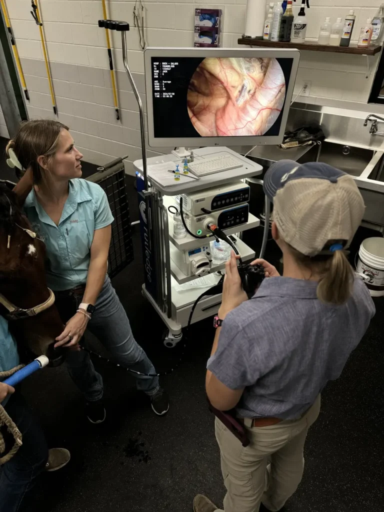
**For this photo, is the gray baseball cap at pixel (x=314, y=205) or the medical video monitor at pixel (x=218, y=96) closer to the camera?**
The gray baseball cap.

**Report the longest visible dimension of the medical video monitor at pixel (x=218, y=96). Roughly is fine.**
~60cm.

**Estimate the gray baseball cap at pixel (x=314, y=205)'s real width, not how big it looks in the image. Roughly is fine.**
~21cm.

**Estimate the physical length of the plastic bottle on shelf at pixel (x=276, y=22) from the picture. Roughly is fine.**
~22cm.

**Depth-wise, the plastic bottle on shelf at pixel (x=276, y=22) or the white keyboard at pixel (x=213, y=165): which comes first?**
The white keyboard.

